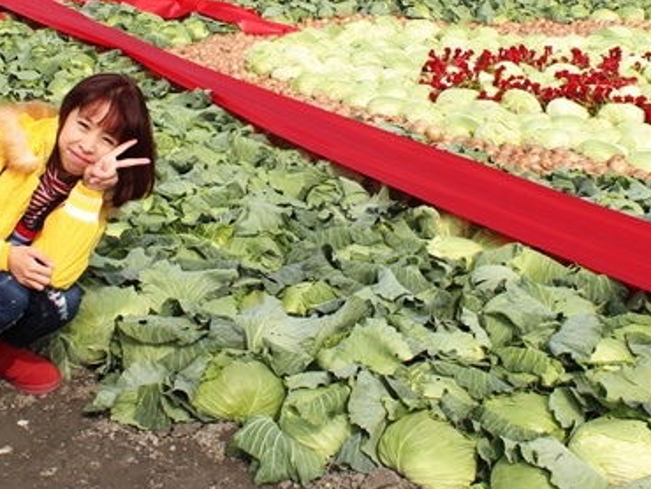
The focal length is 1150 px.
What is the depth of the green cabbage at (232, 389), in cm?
359.4
